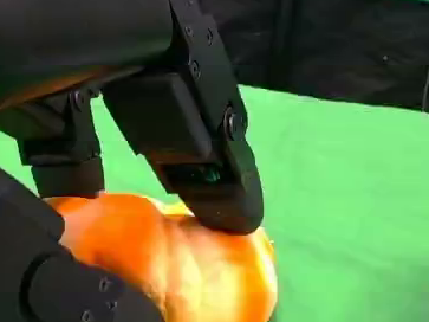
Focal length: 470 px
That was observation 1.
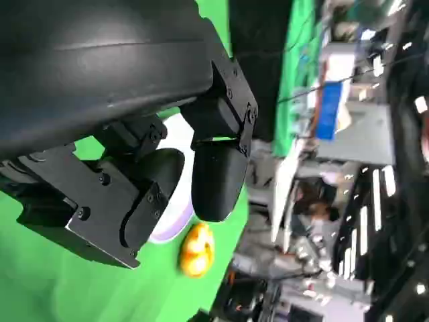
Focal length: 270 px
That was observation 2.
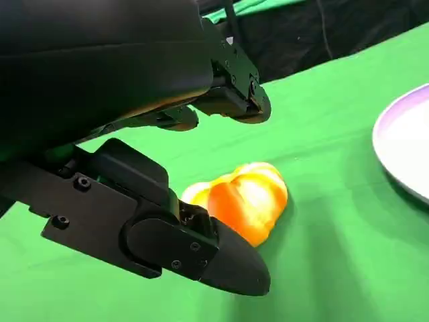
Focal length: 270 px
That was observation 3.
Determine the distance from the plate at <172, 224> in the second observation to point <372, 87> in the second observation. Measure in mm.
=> 6564mm
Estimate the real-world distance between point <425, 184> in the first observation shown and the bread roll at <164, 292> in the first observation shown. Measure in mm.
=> 248mm
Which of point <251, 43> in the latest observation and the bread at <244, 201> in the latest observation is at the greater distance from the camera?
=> Point <251, 43> in the latest observation
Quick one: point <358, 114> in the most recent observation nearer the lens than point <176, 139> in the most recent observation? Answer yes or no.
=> Yes
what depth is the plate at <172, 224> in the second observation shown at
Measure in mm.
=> 438mm
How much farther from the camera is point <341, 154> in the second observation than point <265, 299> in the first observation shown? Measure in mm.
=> 1190mm
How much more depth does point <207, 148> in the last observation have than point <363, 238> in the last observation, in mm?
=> 207mm
